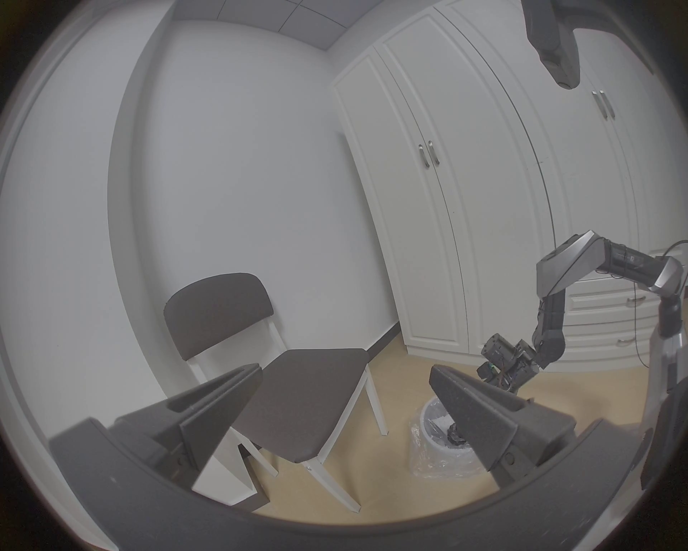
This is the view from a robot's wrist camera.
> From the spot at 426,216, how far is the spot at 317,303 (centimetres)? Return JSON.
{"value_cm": 68.2}
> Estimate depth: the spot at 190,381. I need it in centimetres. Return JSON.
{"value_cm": 51.8}
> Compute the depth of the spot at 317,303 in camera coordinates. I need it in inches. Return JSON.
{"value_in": 37.8}
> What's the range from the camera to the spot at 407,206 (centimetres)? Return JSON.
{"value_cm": 82.1}
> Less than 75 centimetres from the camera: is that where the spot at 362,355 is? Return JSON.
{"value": true}
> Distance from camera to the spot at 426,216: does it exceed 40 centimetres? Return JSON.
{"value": true}
